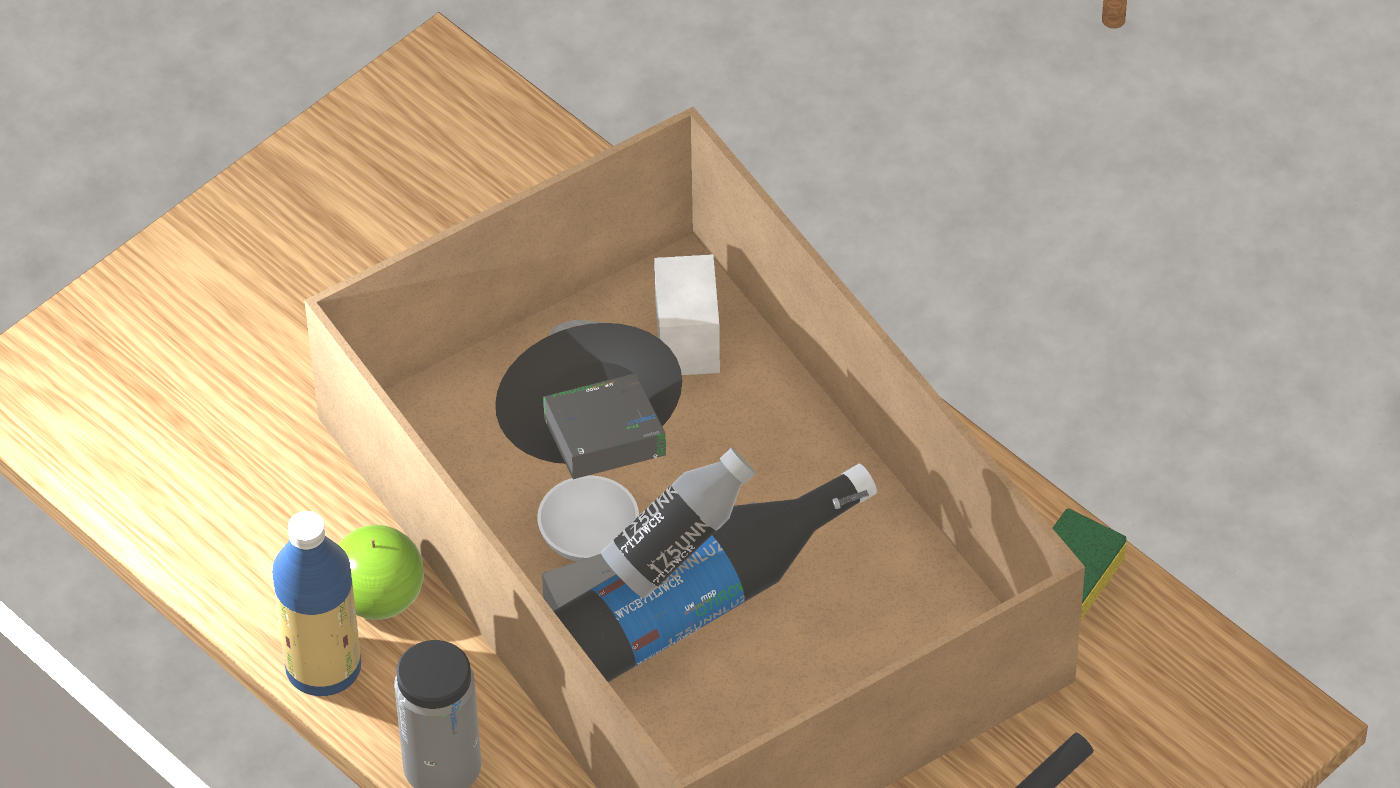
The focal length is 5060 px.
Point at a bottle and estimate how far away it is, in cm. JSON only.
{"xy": [705, 578], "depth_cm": 427.7}
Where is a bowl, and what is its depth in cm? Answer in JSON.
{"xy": [585, 515], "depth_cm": 443.2}
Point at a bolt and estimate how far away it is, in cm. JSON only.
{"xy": [849, 498], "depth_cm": 432.8}
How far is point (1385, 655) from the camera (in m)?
5.442
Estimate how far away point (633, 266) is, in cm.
460.6
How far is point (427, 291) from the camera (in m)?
4.455
